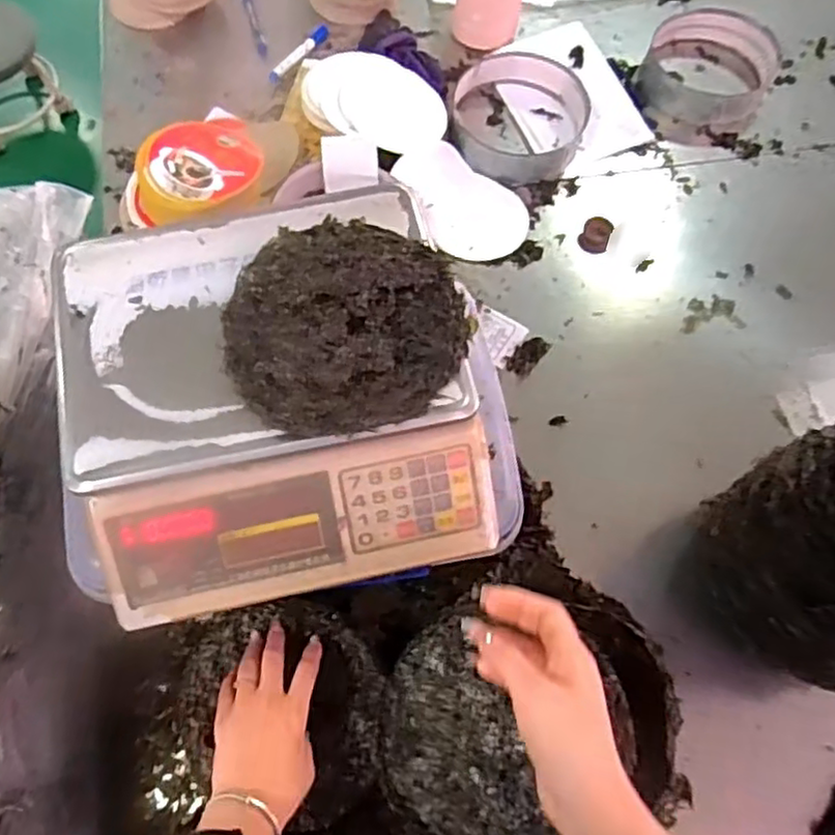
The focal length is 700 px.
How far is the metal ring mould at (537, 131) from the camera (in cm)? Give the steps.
Edge pixels: (451, 115), (590, 115)
True size ≈ 19.4 cm
Size in pixels = 590 - 451 = 139 px
Depth = focal length × true size / size in pixels = 700 × 19.4 / 139 = 97.7 cm
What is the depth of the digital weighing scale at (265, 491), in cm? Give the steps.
Edge pixels: (60, 474), (478, 382)
True size ≈ 35.9 cm
Size in pixels = √((478 - 60)² + (474 - 382)²) = 428 px
Depth = focal length × true size / size in pixels = 700 × 35.9 / 428 = 58.7 cm
